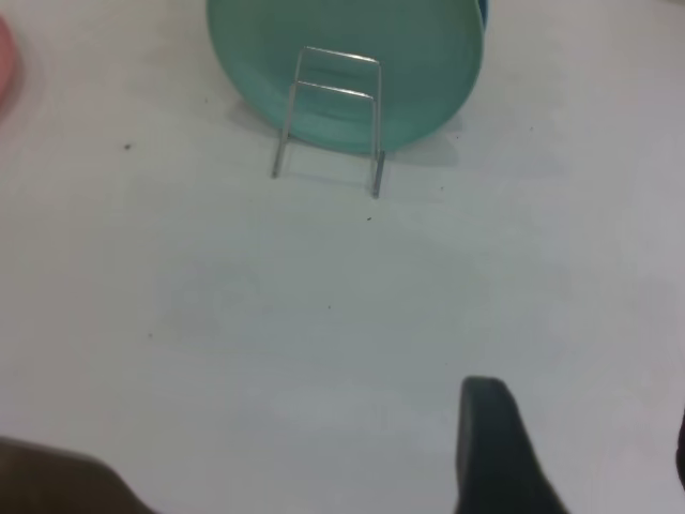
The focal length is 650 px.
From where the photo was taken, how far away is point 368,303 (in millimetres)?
484

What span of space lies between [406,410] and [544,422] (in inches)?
3.72

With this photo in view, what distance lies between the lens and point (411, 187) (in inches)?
21.47

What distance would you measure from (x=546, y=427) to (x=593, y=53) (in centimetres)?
39.8

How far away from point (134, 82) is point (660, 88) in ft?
1.625

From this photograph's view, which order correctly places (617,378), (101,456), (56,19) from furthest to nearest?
(56,19)
(617,378)
(101,456)

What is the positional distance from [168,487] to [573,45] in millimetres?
553

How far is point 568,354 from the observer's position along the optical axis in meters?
0.475

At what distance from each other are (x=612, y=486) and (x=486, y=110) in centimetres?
33.6

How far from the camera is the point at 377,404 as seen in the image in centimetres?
44.3

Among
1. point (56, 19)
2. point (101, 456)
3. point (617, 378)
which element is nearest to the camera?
point (101, 456)

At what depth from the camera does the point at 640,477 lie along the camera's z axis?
17.02 inches

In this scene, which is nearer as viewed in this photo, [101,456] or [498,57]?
[101,456]

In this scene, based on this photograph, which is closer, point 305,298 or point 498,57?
point 305,298

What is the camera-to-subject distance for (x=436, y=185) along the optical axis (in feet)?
1.801

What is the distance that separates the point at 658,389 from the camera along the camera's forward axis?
1.531 feet

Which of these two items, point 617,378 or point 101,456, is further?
point 617,378

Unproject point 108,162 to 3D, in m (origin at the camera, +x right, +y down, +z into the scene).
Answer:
(-0.186, -0.082, 0.535)

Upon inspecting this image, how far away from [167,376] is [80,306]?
0.084 m

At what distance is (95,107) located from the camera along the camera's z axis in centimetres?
56.4

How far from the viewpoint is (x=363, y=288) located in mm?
490

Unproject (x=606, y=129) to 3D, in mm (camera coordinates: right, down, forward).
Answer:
(246, -122, 599)

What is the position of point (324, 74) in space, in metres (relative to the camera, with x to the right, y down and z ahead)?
(-0.010, -0.155, 0.539)
